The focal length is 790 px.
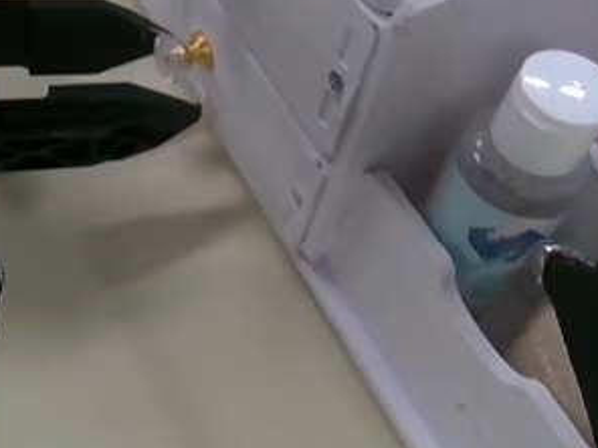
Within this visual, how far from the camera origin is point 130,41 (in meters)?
0.272

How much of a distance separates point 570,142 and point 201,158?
141mm

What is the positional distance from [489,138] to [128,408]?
0.425ft

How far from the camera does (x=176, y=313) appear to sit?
25.8 cm

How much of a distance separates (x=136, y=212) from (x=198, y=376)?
0.206ft

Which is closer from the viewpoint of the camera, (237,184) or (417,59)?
(417,59)

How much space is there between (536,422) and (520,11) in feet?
0.328

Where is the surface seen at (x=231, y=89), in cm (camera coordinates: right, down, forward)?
(-2.3, -4.6, 26.8)

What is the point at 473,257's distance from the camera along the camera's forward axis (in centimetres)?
21.7

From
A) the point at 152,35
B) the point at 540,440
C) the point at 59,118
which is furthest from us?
the point at 152,35

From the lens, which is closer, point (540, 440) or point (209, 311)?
point (540, 440)

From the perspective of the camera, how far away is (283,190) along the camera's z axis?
0.855ft

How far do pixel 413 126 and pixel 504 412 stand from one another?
78 millimetres

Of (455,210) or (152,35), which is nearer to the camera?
(455,210)

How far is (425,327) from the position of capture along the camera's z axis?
224mm

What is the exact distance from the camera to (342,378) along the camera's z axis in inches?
10.14

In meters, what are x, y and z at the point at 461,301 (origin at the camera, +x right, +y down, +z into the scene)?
(0.044, 0.021, 0.227)

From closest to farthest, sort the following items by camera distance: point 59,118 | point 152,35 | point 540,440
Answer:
1. point 540,440
2. point 59,118
3. point 152,35

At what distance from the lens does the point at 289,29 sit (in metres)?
0.219

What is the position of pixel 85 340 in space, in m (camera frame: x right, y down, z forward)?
(-0.067, 0.037, 0.246)

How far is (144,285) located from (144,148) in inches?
1.78

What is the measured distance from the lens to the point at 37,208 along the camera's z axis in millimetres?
266

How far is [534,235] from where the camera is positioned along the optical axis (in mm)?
212
